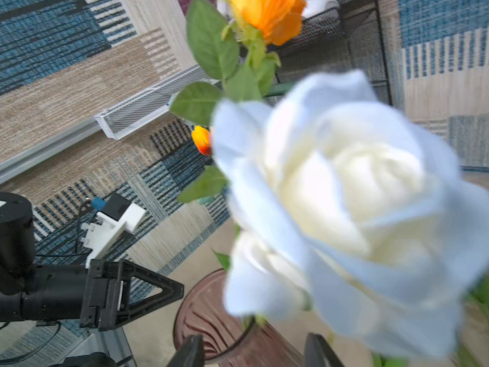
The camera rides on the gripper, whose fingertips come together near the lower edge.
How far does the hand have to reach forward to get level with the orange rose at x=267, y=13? 6.9 in
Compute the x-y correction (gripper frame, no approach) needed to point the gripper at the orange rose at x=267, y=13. right: 0.4 in / up: 5.2 in
